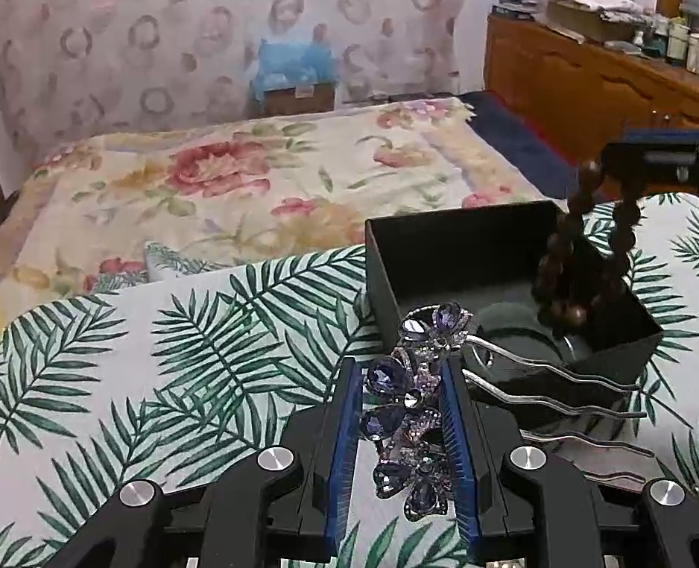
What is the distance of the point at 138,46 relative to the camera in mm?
1627

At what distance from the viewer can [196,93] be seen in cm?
183.8

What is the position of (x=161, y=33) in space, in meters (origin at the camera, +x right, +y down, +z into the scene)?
(-0.833, -1.038, 1.624)

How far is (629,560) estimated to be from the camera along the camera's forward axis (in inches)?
2.35

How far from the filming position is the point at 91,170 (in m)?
1.055

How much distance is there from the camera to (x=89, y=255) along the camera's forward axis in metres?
0.802

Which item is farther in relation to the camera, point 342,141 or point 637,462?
point 342,141

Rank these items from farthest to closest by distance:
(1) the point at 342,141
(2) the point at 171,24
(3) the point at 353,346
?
(2) the point at 171,24, (1) the point at 342,141, (3) the point at 353,346

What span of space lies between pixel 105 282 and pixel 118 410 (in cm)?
59.1

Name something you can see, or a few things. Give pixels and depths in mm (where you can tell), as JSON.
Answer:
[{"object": "purple flower hair comb", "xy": [414, 405], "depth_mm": 120}, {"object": "brown bead bracelet", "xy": [580, 263]}, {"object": "black box", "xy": [446, 238], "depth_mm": 279}]

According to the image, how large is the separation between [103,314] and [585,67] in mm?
1790

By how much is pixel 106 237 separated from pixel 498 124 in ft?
3.606

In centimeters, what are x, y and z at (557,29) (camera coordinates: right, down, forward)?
(84.7, -106.0, 155.2)

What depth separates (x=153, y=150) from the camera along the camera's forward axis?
1.168 metres

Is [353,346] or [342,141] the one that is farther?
[342,141]

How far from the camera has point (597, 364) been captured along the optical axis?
0.187 meters

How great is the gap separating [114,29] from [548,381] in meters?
2.072

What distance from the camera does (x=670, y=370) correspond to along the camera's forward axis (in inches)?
9.28
